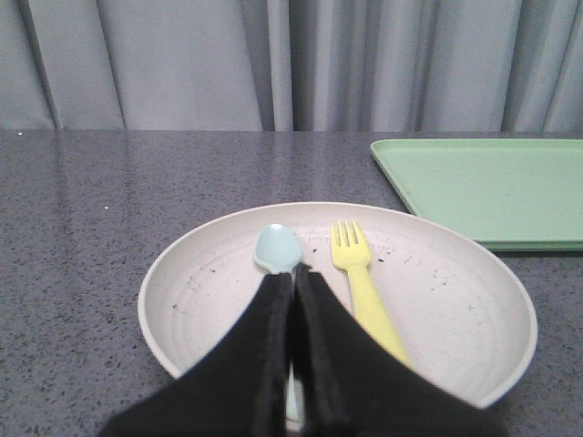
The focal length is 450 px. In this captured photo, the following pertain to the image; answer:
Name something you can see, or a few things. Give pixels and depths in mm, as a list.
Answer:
- plate (474, 309): 253 mm
- pale blue spoon (277, 248): 304 mm

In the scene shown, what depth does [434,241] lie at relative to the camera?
302mm

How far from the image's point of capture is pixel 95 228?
1.166ft

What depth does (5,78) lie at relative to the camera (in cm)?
59.6

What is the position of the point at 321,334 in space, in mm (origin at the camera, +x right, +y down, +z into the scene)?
(5, 26, 85)

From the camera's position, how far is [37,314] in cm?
25.4

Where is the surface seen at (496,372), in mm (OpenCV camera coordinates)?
(90, 78, 200)

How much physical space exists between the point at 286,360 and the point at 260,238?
0.23m

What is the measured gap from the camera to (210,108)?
24.80 inches

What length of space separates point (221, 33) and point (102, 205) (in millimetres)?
303

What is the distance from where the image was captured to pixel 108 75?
60.3 cm

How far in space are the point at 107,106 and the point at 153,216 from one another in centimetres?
31.4

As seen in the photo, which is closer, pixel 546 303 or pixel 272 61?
pixel 546 303

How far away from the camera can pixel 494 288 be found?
25.2cm

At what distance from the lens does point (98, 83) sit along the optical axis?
60.4 centimetres

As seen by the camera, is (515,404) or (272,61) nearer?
(515,404)

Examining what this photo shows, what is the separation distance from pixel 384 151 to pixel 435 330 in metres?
0.33

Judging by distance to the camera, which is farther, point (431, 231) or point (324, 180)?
point (324, 180)
